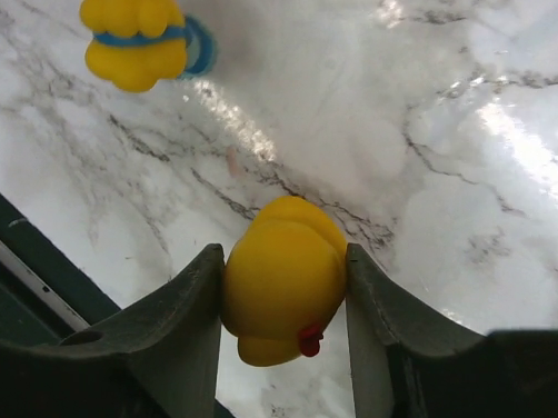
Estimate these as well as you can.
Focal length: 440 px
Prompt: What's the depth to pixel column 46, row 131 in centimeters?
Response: 19.2 centimetres

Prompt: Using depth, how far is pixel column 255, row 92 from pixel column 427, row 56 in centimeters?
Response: 6.5 centimetres

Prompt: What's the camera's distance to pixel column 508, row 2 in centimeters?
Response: 14.2 centimetres

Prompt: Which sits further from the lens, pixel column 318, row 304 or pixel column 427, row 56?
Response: Pixel column 427, row 56

